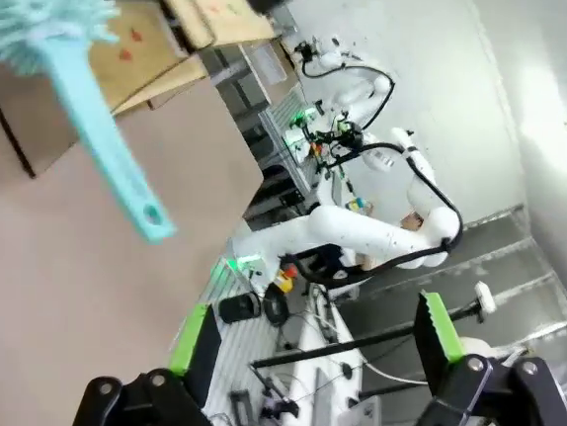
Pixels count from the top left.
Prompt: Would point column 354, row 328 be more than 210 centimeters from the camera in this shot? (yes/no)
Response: Yes

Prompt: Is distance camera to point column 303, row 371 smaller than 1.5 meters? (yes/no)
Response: Yes

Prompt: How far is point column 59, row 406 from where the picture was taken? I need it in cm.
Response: 36.3 centimeters

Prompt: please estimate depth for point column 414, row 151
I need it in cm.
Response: 116.7 centimeters

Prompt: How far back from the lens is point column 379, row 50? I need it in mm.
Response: 3246 millimeters

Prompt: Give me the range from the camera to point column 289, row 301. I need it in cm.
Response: 140.0 centimeters

